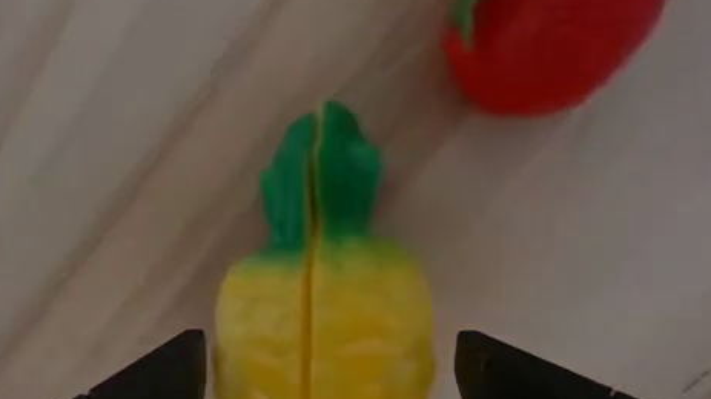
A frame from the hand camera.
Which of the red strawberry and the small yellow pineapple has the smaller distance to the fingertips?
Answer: the small yellow pineapple
